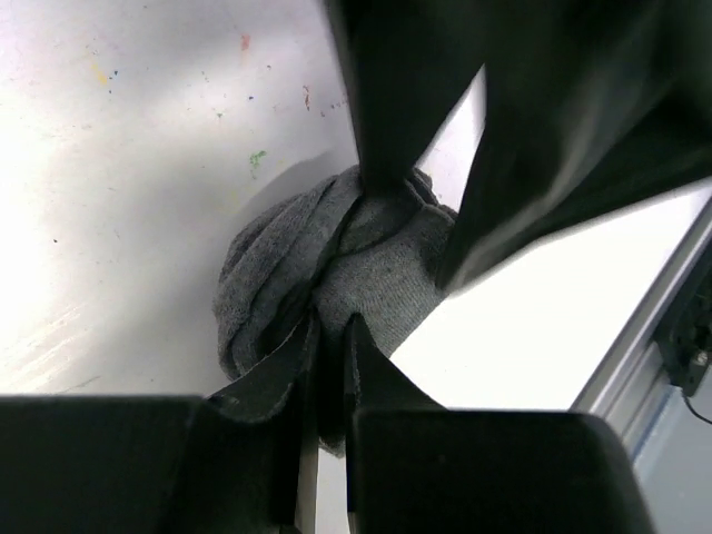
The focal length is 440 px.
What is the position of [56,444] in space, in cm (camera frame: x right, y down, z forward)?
(-2.2, 1.3, 3.2)

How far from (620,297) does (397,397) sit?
26.3 centimetres

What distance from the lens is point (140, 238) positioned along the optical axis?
13.3cm

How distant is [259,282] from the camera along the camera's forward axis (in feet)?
0.418

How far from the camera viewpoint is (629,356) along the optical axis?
289 mm

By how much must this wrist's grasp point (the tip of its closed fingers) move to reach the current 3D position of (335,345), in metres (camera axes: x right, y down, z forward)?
(0.001, 0.002, -0.038)

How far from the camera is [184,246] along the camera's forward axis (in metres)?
0.140

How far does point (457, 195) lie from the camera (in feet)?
0.664

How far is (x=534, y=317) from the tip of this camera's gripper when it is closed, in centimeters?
13.6

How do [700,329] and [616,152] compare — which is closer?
[616,152]

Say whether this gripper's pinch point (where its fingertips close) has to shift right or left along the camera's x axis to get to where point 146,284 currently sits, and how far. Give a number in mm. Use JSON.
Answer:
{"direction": "left", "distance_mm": 59}

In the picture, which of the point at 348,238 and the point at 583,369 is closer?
the point at 348,238

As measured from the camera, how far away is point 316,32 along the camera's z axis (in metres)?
0.160

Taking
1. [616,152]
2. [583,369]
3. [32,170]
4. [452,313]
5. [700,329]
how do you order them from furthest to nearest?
1. [700,329]
2. [583,369]
3. [452,313]
4. [32,170]
5. [616,152]

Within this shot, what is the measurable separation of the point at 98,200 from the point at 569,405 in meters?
0.262

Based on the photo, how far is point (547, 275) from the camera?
0.240 m

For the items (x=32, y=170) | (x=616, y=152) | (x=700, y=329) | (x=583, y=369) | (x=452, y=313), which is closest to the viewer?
(x=616, y=152)

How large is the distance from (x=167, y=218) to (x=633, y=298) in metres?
0.295

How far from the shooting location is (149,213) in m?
0.134

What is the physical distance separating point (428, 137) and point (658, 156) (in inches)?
2.58

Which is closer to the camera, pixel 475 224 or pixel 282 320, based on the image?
pixel 475 224

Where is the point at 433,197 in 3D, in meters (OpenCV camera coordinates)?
(0.028, -0.026, 0.157)

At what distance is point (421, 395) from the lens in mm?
82

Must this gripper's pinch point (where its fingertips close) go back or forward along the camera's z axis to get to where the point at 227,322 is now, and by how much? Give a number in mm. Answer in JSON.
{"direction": "back", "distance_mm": 22}

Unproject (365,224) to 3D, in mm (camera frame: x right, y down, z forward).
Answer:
(4, -15, 142)

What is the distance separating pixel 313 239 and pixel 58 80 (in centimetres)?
8.3

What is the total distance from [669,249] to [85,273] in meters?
0.363
